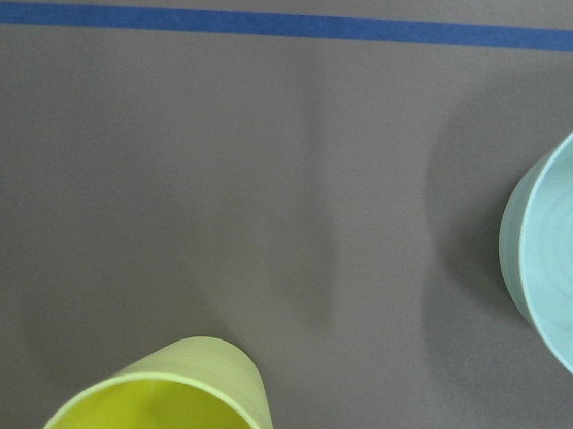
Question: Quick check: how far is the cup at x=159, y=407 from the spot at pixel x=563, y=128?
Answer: Roughly 22.7 centimeters.

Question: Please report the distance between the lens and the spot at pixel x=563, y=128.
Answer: Looks like 22.1 centimeters.

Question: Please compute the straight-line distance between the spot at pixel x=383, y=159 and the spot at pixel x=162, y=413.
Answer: 15.4 centimeters or so.

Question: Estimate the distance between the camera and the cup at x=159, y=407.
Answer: Looks like 21.8 centimeters.

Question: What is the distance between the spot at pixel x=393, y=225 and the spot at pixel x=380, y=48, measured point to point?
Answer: About 8.2 centimeters apart.

